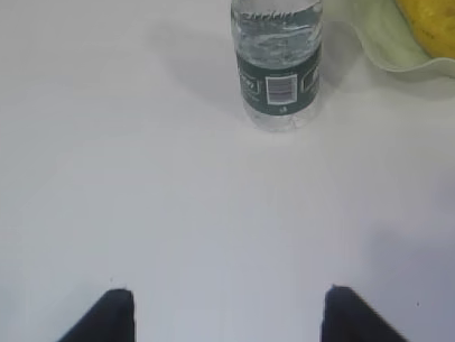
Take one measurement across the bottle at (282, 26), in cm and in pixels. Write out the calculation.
Physical span: about 5.6 cm
Endpoints: (231, 26), (321, 26)
Apparent span = 321 - 231 = 90 px
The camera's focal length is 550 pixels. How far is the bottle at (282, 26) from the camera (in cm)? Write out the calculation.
Distance = focal length * physical span / apparent span = 550 * 5.6 / 90 = 34.2 cm
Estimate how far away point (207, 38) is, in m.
0.477
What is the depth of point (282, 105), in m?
0.388
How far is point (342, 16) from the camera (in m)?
0.434
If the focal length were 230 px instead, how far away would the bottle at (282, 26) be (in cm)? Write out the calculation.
Distance = focal length * physical span / apparent span = 230 * 5.6 / 90 = 14.3 cm
